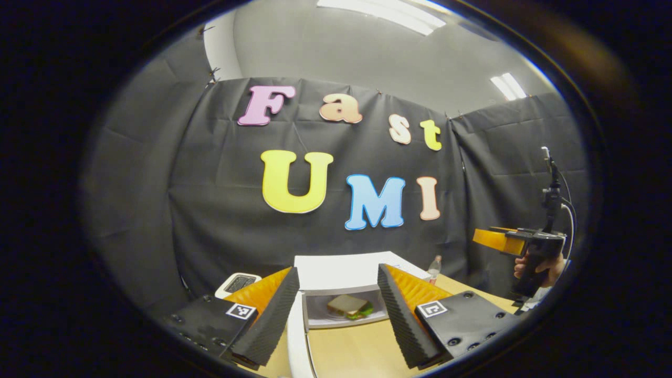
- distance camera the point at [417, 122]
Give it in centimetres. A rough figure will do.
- 106 centimetres
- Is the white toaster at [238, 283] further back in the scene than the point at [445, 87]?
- No
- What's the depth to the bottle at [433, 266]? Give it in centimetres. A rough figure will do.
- 66 centimetres
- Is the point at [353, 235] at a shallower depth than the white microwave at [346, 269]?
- No
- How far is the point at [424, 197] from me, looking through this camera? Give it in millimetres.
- 983 millimetres
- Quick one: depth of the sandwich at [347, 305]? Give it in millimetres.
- 522 millimetres
